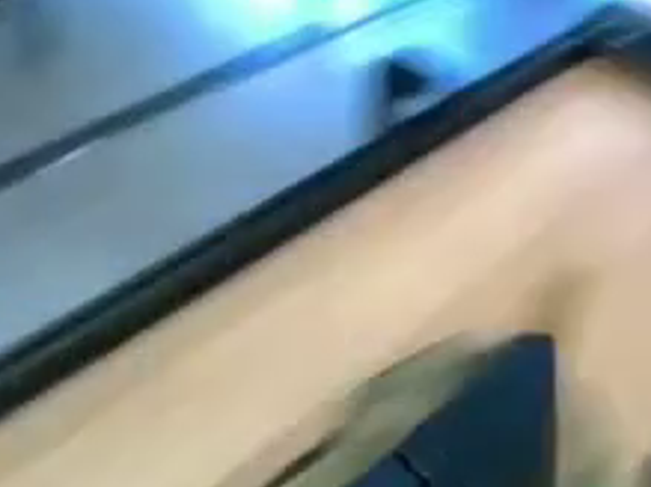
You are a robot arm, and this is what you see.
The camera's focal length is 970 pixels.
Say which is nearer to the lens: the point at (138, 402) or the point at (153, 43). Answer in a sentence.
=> The point at (138, 402) sits closer.
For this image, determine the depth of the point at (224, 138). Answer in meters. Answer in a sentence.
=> The point at (224, 138) sits about 2.16 meters away.
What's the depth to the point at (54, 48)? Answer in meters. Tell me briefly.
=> Approximately 2.43 meters.
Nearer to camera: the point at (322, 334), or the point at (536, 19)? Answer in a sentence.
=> The point at (322, 334) is closer to the camera.
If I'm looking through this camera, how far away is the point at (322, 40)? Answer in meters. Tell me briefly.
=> Roughly 2.48 meters from the viewpoint.
